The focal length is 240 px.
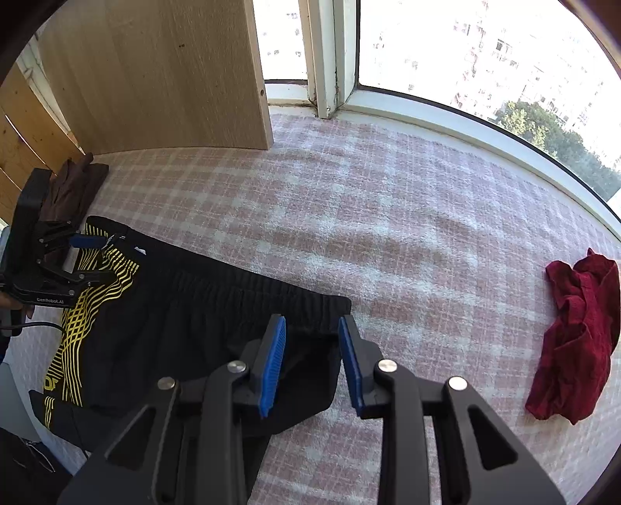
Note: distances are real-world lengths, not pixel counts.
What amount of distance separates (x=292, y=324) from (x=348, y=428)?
0.09 metres

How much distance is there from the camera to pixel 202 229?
0.666ft

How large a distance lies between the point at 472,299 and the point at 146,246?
0.979ft

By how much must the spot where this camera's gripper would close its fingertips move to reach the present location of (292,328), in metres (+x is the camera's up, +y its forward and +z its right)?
(-0.011, 0.026, -0.014)

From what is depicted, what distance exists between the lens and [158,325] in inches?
6.58

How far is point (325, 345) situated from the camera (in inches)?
5.88

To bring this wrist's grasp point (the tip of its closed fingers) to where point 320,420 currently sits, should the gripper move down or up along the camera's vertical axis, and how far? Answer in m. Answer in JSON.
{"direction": "down", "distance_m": 0.075}

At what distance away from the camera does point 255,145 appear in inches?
9.15

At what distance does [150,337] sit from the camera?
0.16 metres

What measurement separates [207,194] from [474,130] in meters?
0.33

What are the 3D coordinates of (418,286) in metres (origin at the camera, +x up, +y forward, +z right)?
(-0.021, 0.166, 0.080)

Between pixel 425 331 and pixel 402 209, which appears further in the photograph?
pixel 402 209

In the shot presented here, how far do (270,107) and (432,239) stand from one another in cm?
25.1

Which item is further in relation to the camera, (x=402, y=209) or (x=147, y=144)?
(x=147, y=144)

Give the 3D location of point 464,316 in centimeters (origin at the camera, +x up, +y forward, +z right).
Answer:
(-4.5, 15.3, 11.8)

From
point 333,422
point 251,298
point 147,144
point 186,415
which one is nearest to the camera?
point 186,415

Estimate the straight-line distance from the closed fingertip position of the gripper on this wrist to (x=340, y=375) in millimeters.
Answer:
50

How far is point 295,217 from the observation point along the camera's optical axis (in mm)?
199

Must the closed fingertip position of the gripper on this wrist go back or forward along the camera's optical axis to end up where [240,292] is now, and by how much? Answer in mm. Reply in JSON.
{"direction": "forward", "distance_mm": 42}

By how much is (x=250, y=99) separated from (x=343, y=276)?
179mm

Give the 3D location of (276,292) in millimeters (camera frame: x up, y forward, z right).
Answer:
(-25, 168, -25)

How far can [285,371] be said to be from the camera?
143 mm

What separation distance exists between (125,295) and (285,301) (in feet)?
0.54

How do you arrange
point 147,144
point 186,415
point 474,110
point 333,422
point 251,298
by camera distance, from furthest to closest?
1. point 147,144
2. point 474,110
3. point 251,298
4. point 333,422
5. point 186,415

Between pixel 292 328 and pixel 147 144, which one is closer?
pixel 292 328

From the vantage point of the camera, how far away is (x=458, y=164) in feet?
0.69

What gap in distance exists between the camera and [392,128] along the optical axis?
0.23 m
